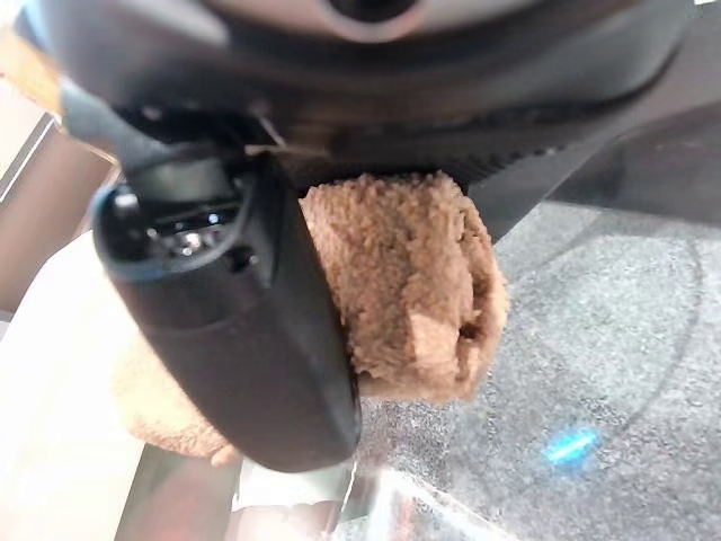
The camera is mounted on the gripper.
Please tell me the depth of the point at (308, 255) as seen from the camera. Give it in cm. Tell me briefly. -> The point at (308, 255) appears at a camera distance of 6.6 cm.
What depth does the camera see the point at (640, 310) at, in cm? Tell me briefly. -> Relative to the camera, the point at (640, 310) sits at a depth of 38.6 cm.
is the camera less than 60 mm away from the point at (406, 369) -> no
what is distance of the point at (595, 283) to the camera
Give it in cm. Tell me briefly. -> From where the picture was taken, the point at (595, 283) is about 42.0 cm away.
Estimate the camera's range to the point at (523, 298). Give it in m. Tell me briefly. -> Measured from the camera, the point at (523, 298) is 0.465 m away.
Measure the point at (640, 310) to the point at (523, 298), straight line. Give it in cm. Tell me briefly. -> The real-world distance between the point at (640, 310) and the point at (523, 298) is approximately 12.4 cm.
